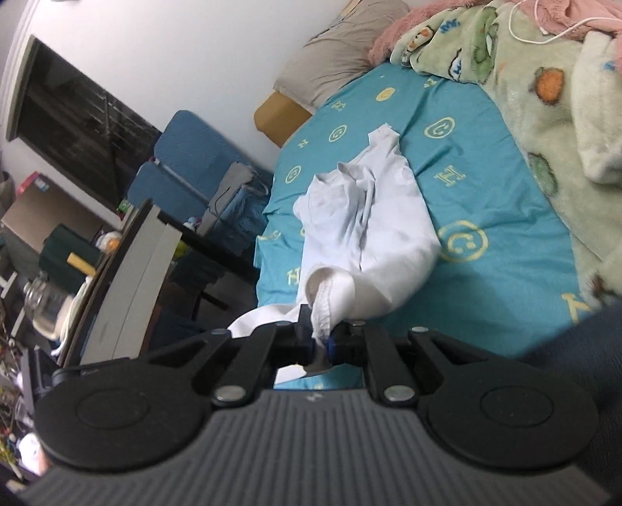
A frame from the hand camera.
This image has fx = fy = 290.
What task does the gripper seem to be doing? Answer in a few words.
Handling a white garment, perhaps folding it
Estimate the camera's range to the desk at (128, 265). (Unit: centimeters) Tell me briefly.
The desk at (128, 265) sits 76.9 centimetres from the camera.
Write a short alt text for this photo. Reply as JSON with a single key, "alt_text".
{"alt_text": "A black gripper holding a white garment over a bed with a teal sheet patterned with yellow smiley faces"}
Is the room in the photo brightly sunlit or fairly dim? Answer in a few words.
Fairly dim indoor light
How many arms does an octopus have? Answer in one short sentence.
An octopus has eight arms.
